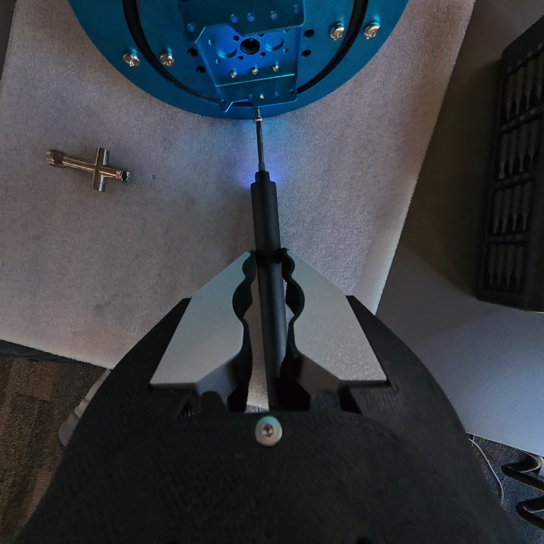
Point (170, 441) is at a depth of 4.9cm.
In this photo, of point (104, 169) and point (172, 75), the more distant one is point (104, 169).
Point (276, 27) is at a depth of 7.8cm.
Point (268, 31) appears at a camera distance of 7.9cm.
